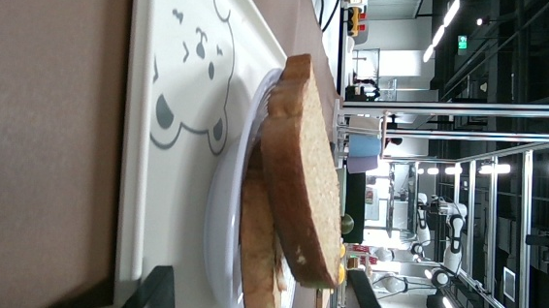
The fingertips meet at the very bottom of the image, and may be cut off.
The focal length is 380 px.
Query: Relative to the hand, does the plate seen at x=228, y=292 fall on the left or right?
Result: left
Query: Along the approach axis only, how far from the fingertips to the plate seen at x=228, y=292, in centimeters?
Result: 1.4
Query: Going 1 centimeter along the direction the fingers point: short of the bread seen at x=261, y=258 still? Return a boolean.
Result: true
